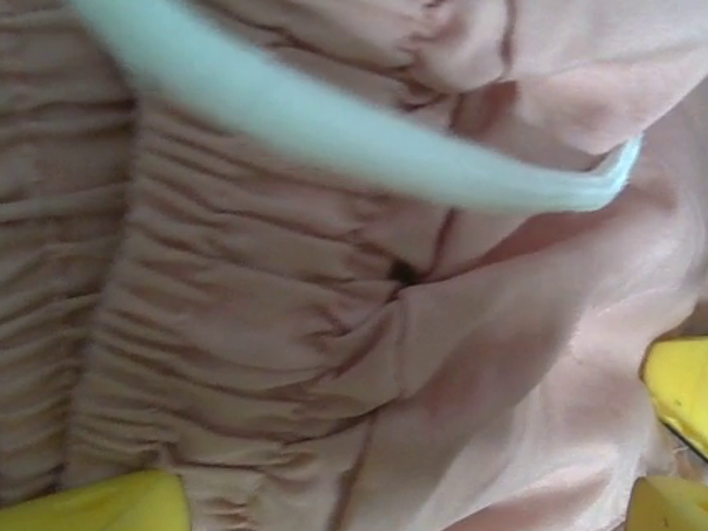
Looking through the camera, point <644, 86> is about 109 millimeters away.
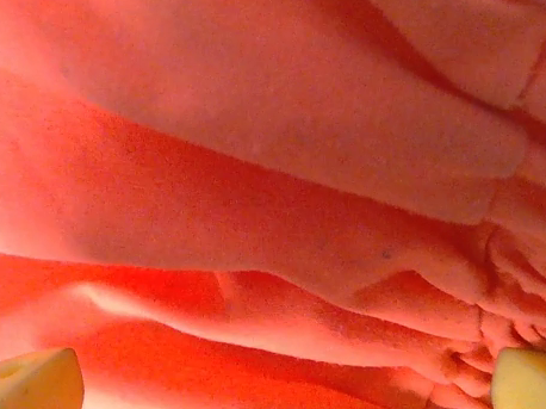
Looking through the camera, point <424, 367> is about 97 millimeters away.
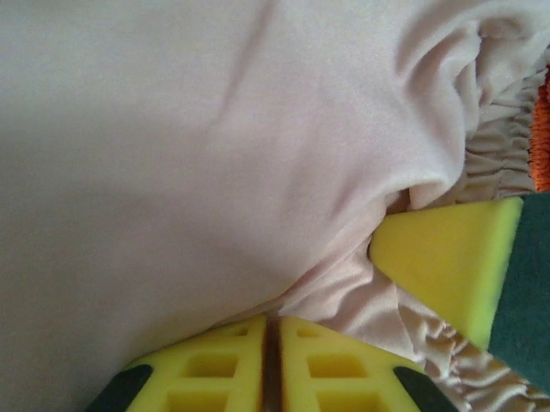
Looking through the camera, point <28, 19> is about 63 millimeters away.
